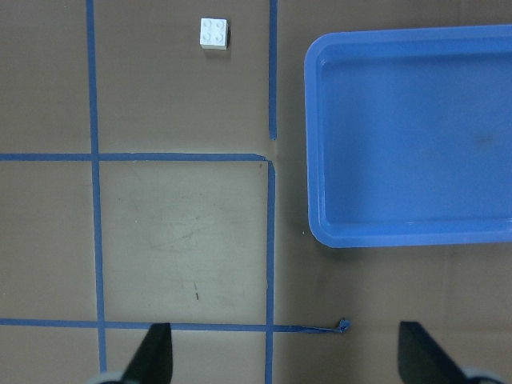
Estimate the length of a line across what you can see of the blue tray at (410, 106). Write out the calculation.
Actual span ≈ 26.2 cm
Edge pixels: (407, 29), (413, 244)
Apparent span = √((413 - 407)² + (244 - 29)²) = 215 px
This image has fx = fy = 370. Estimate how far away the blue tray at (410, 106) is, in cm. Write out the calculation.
Depth = focal length · actual span / apparent span = 370 · 26.2 / 215 = 45.1 cm
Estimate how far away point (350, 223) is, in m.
0.50
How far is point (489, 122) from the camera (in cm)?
47.8
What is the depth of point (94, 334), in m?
0.53
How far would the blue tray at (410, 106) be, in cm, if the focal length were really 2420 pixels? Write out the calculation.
Depth = focal length · actual span / apparent span = 2420 · 26.2 / 215 = 294.9 cm
